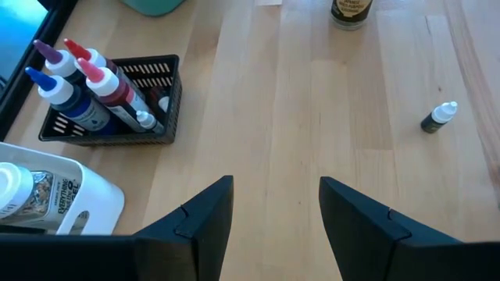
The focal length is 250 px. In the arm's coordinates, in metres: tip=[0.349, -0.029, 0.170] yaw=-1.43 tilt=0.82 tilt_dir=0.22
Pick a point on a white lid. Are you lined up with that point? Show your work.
White lid: at (16, 178)
Going straight down, the gripper lands at: (278, 236)
Gap right in the picture ≈ -0.201 m
Gap up in the picture ≈ 0.031 m
Picture right, in the arm's axes = (cos(yaw), sin(yaw)) = (cos(-1.43), sin(-1.43)) = (0.140, -0.990)
Picture up, in the arm's axes = (-sin(yaw), cos(yaw)) = (0.990, 0.140)
Move = gap right · picture right + gap up · picture up = -0.201 · (0.140, -0.990) + 0.031 · (0.990, 0.140) = (0.003, 0.203) m
New position = tip + move = (0.349, -0.029) + (0.003, 0.203) = (0.352, 0.174) m
Length of the move = √(0.003² + 0.203²) = 0.203 m
Lined up (within 0.02 m)? 0.203 ≥ 0.02, so no
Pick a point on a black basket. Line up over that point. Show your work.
Black basket: at (151, 71)
Going straight down, the gripper lands at: (278, 236)
Gap right in the picture ≈ -0.155 m
Gap up in the picture ≈ 0.202 m
Picture right, in the arm's axes = (cos(yaw), sin(yaw)) = (cos(-1.43), sin(-1.43)) = (0.140, -0.990)
Picture up, in the arm's axes = (-sin(yaw), cos(yaw)) = (0.990, 0.140)
Move = gap right · picture right + gap up · picture up = -0.155 · (0.140, -0.990) + 0.202 · (0.990, 0.140) = (0.178, 0.182) m
New position = tip + move = (0.349, -0.029) + (0.178, 0.182) = (0.527, 0.153) m
Length of the move = √(0.178² + 0.182²) = 0.255 m
Lined up already (within 0.02 m)? 0.255 ≥ 0.02, so no
